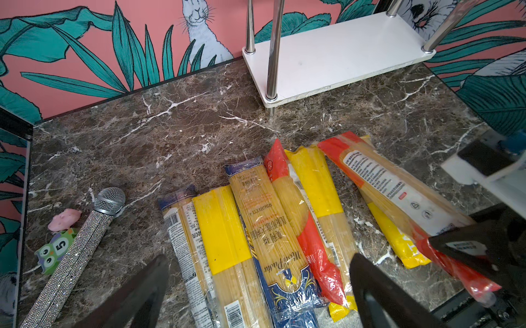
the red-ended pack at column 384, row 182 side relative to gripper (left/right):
right
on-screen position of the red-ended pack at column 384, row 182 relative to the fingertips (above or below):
above
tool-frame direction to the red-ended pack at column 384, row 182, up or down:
down
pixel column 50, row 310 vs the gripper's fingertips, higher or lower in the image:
lower
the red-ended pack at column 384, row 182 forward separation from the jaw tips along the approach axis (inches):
6.6
